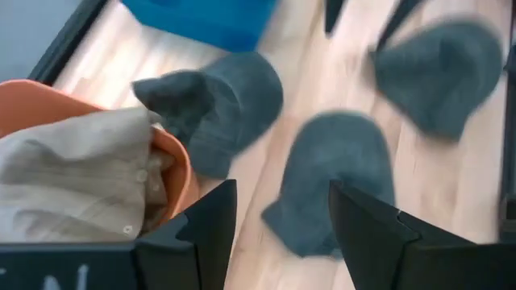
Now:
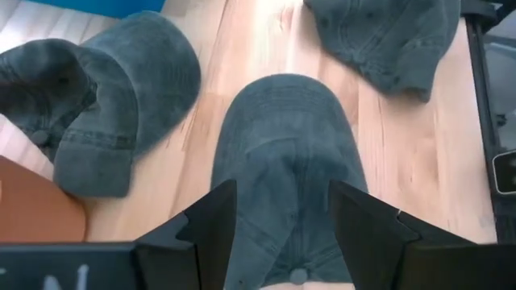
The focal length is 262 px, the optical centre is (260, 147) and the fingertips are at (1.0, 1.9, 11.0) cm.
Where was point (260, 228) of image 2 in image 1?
[316, 217]
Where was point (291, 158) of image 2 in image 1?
[343, 173]
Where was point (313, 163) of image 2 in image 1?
[358, 179]
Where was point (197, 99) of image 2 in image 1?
[278, 118]
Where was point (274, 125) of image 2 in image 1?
[333, 148]
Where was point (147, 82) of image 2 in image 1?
[248, 104]
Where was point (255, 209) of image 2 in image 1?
[313, 204]
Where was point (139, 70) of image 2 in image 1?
[244, 95]
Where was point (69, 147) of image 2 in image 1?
[197, 143]
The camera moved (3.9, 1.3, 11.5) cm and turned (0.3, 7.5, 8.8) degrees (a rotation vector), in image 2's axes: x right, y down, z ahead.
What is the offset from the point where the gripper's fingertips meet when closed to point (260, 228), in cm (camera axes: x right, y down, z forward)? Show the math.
In image 1: (316, 217)
Lens distortion: small
Corrected for the turn = (316, 217) rotated by (-0.3, -7.5, -8.8) degrees = (291, 210)
Parallax in x = 291 − 260 = 31 px
Pixels from centre = 291 − 260 = 31 px
Depth = (focal length × move right − pixels from centre × move ahead) / parallax = (262 × 3.9 − 31 × 11.5) / 31 = (1021.8 − 356.5) / 31 = 665.3 / 31 = 21.5 cm
Right of the camera = (x − centre x) × depth / focal length = (260 − 260) × 21.5 / 262 = 0.0 cm
Down from the camera = (y − centre y) × depth / focal length = (228 − 147) × 21.5 / 262 = 6.6 cm
From the fingertips = (right, down, depth) − fingertips = (0.0, 6.6, 21.5) − (1.0, 1.9, 11.0) = (-1.0, 4.7, 10.5) cm
Is that point where the fingertips would close? no
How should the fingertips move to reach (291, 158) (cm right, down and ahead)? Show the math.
In image 1: (343, 173)
Lens distortion: small
Corrected for the turn = (343, 173) rotated by (-0.3, -7.5, -8.8) degrees = (310, 163)
Parallax in x = 310 − 291 = 19 px
Pixels from centre = 310 − 260 = 50 px
Depth = (focal length × move right − pixels from centre × move ahead) / parallax = (262 × 3.9 − 50 × 11.5) / 19 = (1021.8 − 575) / 19 = 446.8 / 19 = 23.5 cm
Right of the camera = (x − centre x) × depth / focal length = (291 − 260) × 23.5 / 262 = 2.8 cm
Down from the camera = (y − centre y) × depth / focal length = (158 − 147) × 23.5 / 262 = 1.0 cm
From the fingertips = (right, down, depth) − fingertips = (2.8, 1.0, 23.5) − (1.0, 1.9, 11.0) = (1.8, -0.9, 12.5) cm
Is that point where the fingertips would close? no
